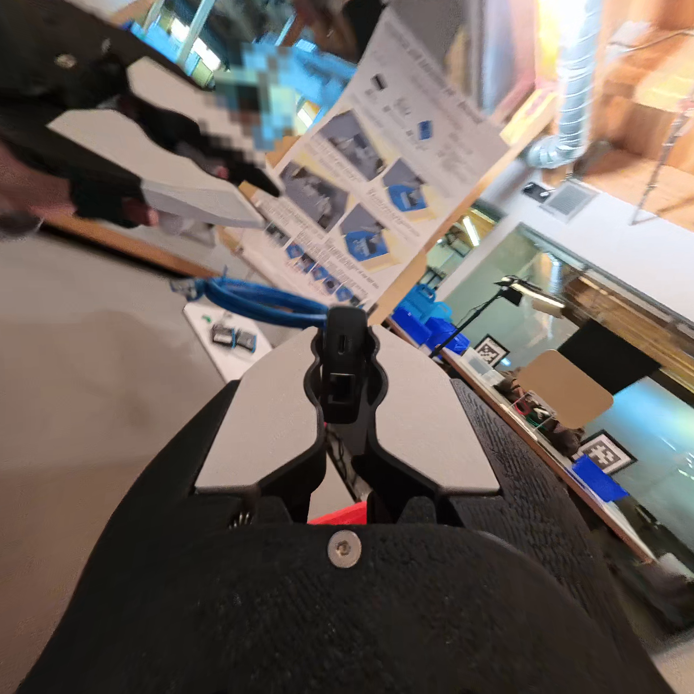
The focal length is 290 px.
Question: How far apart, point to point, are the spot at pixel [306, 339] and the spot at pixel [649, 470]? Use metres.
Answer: It comes to 4.042 m.

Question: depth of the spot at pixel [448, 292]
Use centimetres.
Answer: 390.7 cm.

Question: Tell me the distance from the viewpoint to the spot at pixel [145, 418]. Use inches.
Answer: Maybe 13.5 in.

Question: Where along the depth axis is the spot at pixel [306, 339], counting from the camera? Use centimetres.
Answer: I'd estimate 11.5 cm.

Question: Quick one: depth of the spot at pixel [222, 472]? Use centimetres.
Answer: 6.6 cm, roughly.

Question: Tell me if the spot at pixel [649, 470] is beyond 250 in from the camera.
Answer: Nope.

